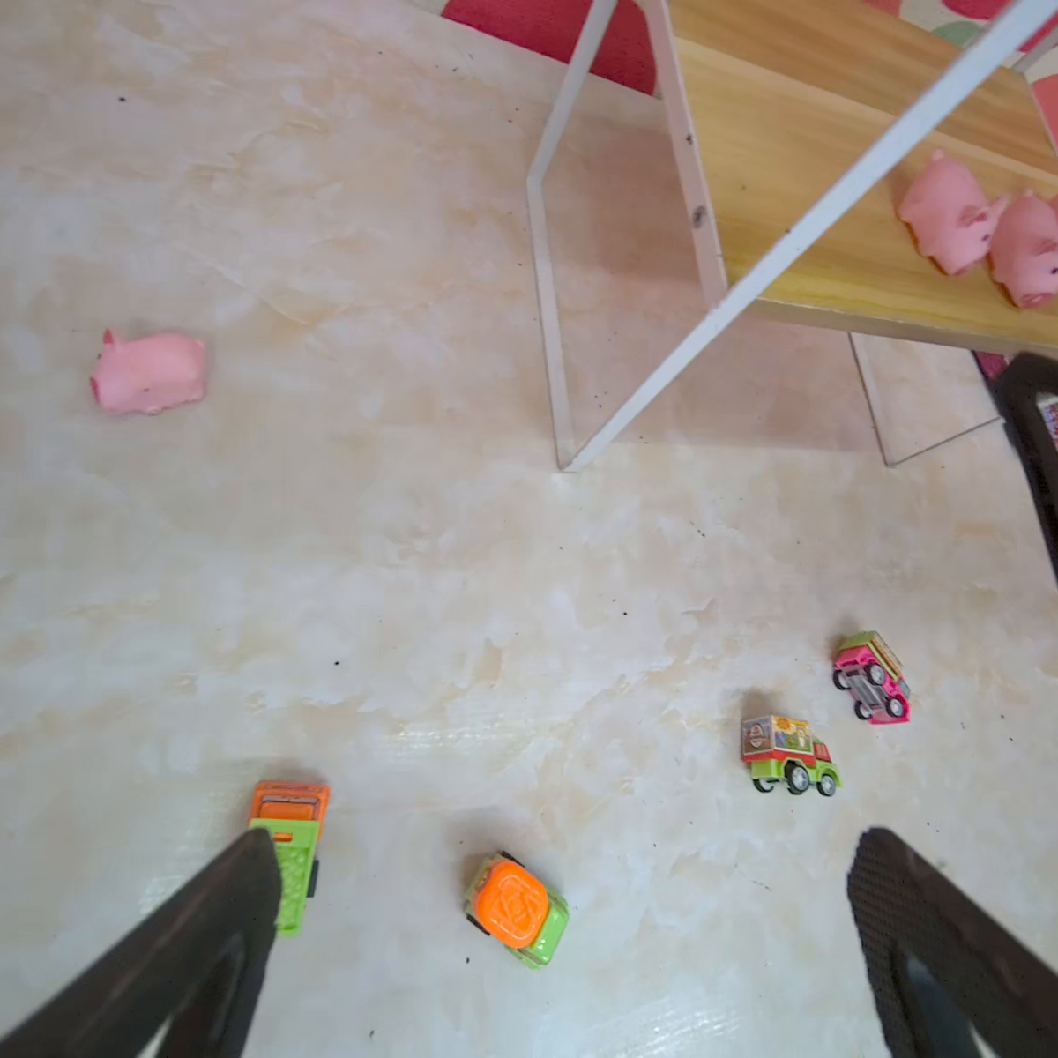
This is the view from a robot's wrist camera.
**To help someone find the pig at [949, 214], should I tell them to look left of the green-and-orange car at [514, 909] in the image? Answer in JSON.**
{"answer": "no"}

**If the gripper ignored the item closer to the image's top edge, which of the pig or the green-and-orange car would it pick? Answer in JSON.**
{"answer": "the green-and-orange car"}

**In the camera image, the pig is absent from which side of the green-and-orange car: left or right? Answer in JSON.**
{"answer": "left"}

